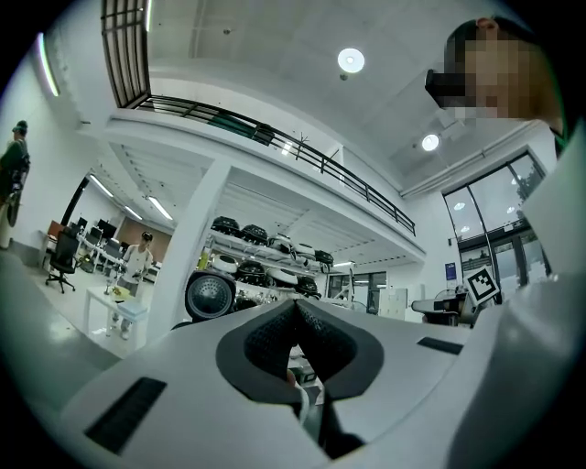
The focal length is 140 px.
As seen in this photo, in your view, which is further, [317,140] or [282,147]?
[317,140]

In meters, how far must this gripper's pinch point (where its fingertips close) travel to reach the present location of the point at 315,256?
1.78

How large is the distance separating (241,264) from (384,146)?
553.8cm

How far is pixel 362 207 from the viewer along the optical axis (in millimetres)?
2244

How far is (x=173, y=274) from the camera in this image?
954 millimetres

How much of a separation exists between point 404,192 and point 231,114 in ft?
19.37

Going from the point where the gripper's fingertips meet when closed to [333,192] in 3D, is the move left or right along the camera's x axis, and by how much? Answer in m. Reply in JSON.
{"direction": "right", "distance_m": 0.626}

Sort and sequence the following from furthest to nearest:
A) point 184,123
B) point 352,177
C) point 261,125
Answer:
point 352,177
point 261,125
point 184,123

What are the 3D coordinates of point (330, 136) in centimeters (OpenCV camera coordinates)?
(105.0, -277.6, 338.6)

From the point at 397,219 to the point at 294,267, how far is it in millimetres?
3328

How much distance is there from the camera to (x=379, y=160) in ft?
12.60

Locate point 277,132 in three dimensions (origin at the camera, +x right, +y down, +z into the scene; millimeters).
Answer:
(-287, -1947, 2277)

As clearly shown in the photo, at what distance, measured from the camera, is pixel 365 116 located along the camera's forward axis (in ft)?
10.16

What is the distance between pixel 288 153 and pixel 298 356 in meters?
3.15

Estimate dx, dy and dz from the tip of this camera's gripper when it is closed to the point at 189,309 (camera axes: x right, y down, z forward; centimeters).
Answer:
(-54.8, 33.8, 46.8)

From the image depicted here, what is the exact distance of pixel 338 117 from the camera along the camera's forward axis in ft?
10.81

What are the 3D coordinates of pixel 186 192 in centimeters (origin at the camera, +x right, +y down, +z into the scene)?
(-245.1, -96.5, 265.9)

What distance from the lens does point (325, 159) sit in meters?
2.62

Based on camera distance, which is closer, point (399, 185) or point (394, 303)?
point (394, 303)

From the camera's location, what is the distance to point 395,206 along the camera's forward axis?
11.561 feet

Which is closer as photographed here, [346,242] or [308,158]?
[308,158]

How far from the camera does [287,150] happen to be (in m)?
2.25

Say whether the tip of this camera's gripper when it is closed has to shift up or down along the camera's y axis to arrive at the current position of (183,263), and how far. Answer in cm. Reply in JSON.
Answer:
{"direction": "down", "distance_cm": 19.8}

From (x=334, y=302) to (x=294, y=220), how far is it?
1917 mm

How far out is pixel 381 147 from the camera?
3860 mm

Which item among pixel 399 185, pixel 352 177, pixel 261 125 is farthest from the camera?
pixel 399 185

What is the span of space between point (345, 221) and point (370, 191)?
1586 mm
